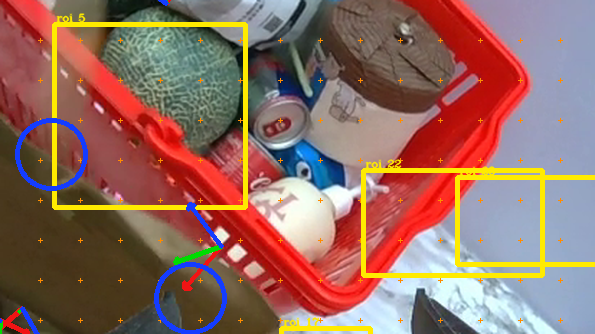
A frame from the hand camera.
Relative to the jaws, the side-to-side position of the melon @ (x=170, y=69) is ten centimetres to the left.
